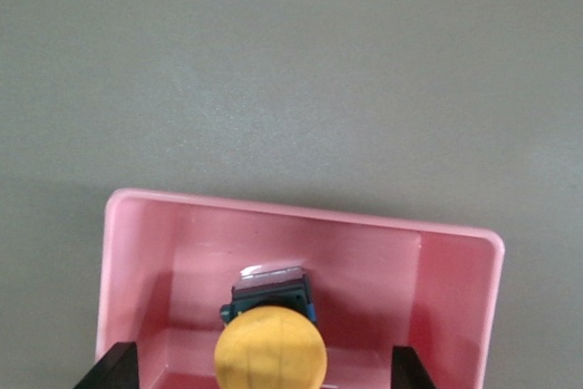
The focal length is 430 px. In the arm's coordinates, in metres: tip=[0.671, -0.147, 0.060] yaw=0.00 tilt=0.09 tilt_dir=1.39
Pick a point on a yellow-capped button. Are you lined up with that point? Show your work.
Yellow-capped button: at (270, 359)
Going straight down, the gripper lands at: (268, 356)
Gap right in the image ≈ 0.002 m
Gap up in the image ≈ 0.006 m
Image right, in the arm's axes = (cos(yaw), sin(yaw)) = (cos(0.00), sin(0.00)) = (1.000, 0.000)
Image up, in the arm's axes = (-sin(yaw), cos(yaw)) = (0.000, 1.000)
Move = gap right × image right + gap up × image up = 0.002 × (1.000, 0.000) + 0.006 × (0.000, 1.000) = (0.002, 0.006) m
New position = tip + move = (0.671, -0.147) + (0.002, 0.006) = (0.673, -0.141) m
Distance to move = √(0.002² + 0.006²) = 0.006 m
Lined up (within 0.02 m)? 0.006 < 0.02, so yes
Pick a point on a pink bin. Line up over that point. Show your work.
Pink bin: at (134, 253)
Going straight down, the gripper lands at: (268, 356)
Gap right in the image ≈ -0.053 m
Gap up in the image ≈ 0.038 m
Image right, in the arm's axes = (cos(yaw), sin(yaw)) = (cos(0.00), sin(0.00)) = (1.000, 0.000)
Image up, in the arm's axes = (-sin(yaw), cos(yaw)) = (0.000, 1.000)
Move = gap right × image right + gap up × image up = -0.053 × (1.000, 0.000) + 0.038 × (0.000, 1.000) = (-0.053, 0.038) m
New position = tip + move = (0.671, -0.147) + (-0.053, 0.038) = (0.618, -0.109) m
Distance to move = √((-0.053)² + 0.038²) = 0.065 m
Already lined up (within 0.02 m)? 0.065 ≥ 0.02, so no
